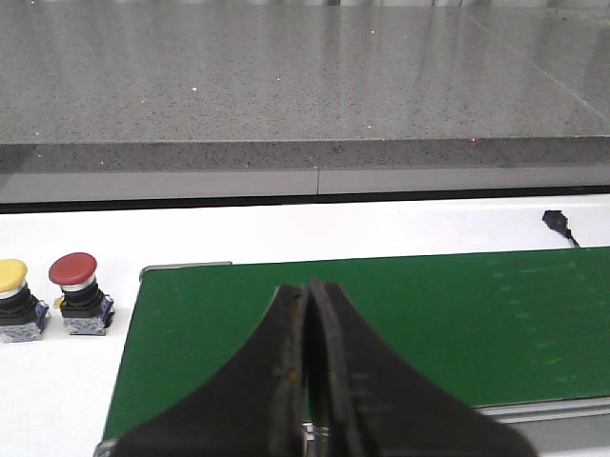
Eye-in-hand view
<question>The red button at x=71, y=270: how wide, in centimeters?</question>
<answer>around 3.8 centimeters</answer>
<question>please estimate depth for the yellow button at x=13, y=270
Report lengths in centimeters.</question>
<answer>around 40.0 centimeters</answer>
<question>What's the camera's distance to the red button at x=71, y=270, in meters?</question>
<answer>around 0.401 meters</answer>
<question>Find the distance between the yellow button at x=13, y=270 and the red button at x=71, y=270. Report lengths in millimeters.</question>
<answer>around 48 millimeters</answer>
